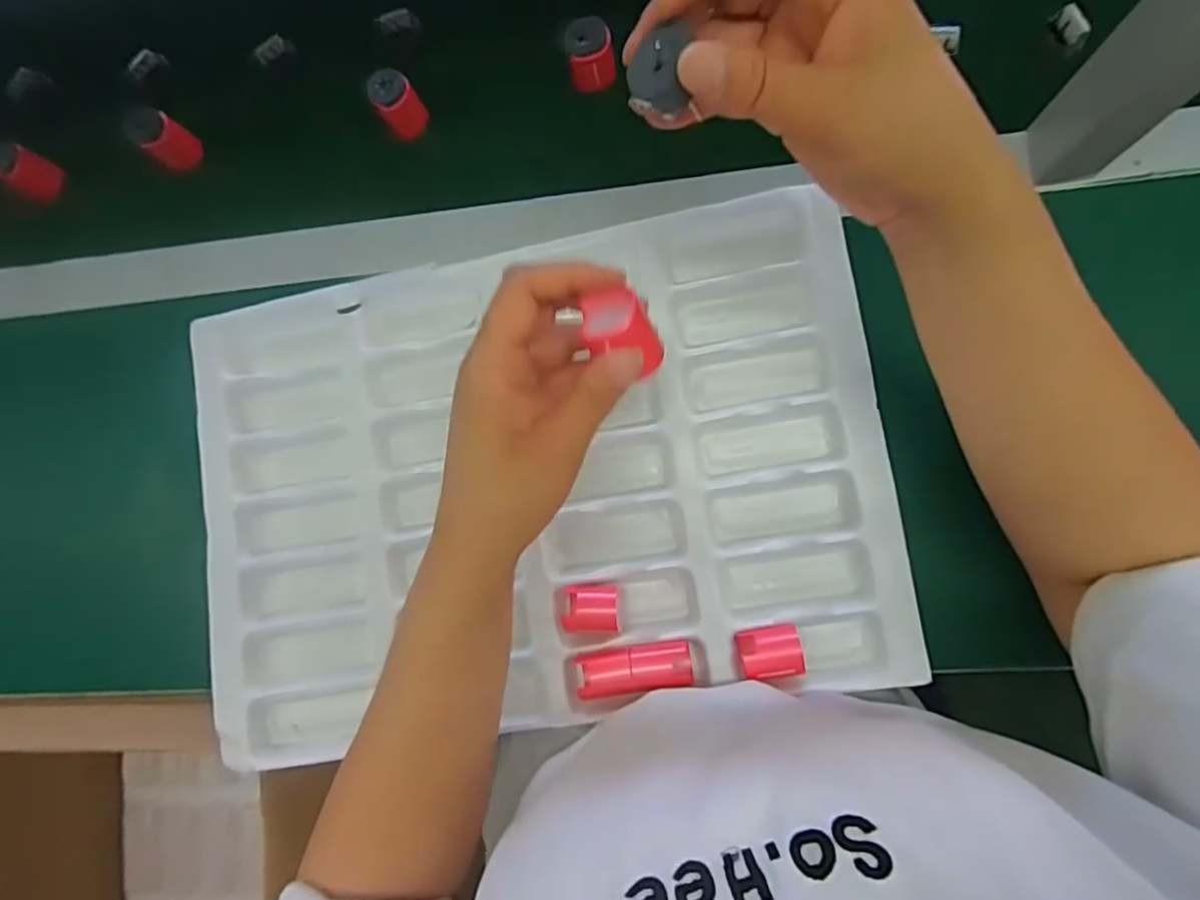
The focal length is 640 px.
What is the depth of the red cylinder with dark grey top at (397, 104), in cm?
46.9
